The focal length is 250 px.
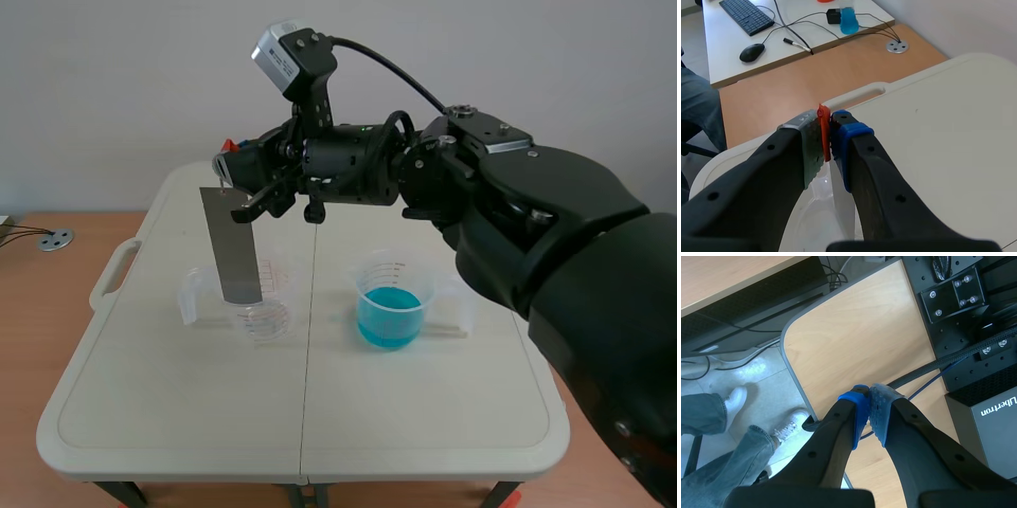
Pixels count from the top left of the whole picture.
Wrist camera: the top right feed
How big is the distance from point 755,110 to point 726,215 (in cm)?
71.9

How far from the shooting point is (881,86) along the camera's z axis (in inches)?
16.92

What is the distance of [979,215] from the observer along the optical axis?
0.922 ft

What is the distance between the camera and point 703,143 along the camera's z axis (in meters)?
1.570

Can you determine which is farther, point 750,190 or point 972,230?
point 972,230

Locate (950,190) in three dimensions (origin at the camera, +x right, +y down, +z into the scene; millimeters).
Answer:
(123, 79, 302)

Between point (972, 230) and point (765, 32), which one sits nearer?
point (972, 230)

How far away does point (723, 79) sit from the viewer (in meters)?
0.823

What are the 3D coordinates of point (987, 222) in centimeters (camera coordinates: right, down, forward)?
(15.3, 10.7, 27.5)

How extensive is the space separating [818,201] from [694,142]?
1643 millimetres

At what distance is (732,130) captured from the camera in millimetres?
699

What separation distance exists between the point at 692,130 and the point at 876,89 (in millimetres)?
1156

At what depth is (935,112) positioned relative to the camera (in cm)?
37.6

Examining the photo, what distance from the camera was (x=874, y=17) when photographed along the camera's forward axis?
0.950 m

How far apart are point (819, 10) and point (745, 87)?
47.9 cm

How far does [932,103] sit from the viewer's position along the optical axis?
386 mm

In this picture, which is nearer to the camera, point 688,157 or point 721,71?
point 721,71
